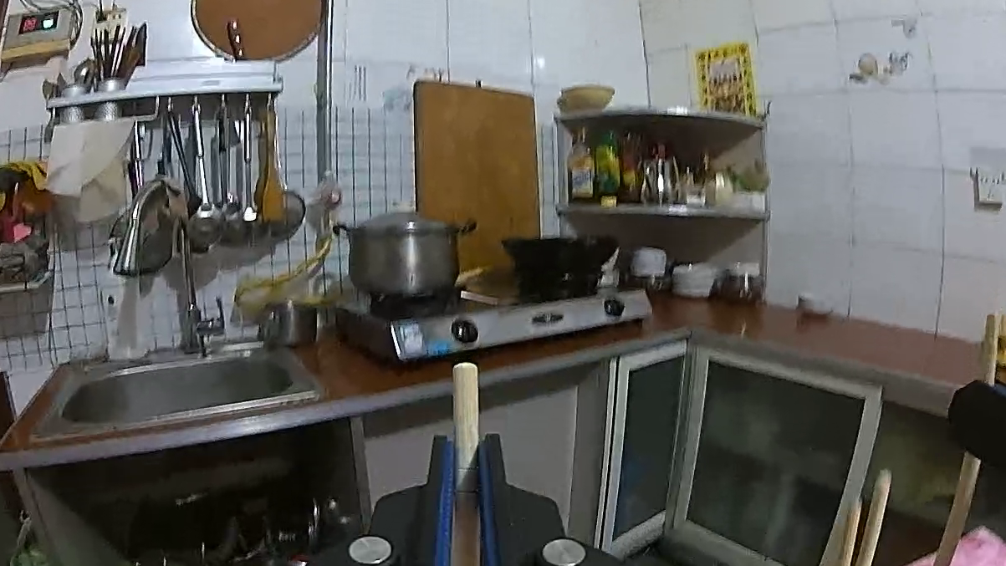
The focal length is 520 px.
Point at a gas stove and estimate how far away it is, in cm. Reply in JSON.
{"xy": [388, 330], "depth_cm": 93.1}
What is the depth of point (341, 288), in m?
1.345
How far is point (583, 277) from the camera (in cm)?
128.6
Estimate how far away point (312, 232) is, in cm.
129.2
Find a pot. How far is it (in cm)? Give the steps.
Location: (406, 254)
Edges: (405, 211), (405, 296)
Size in the image = 296 - 211 = 85 px
Real size ≈ 17.7 cm
Depth = focal length * real size / size in the image = 520 * 17.7 / 85 = 108.3 cm
